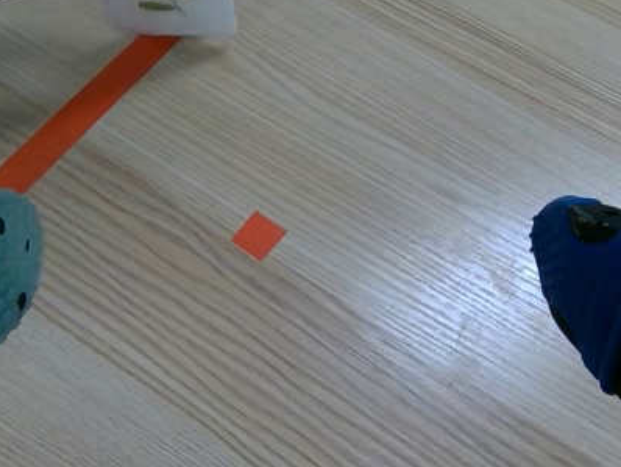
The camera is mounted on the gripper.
(1) Answer this for the image: the spot at column 347, row 105 closer to the camera than the spot at column 609, row 228? Reply YES or NO.
Solution: NO
(2) What is the depth value of the spot at column 373, row 414? Roughly is fine. Say it as you would aloud.
Solution: twenty-eight centimetres
(3) What's the z-distance of the spot at column 280, row 405 from the camera? Roughly is fine. Say it as you would aloud.
Solution: twenty-eight centimetres
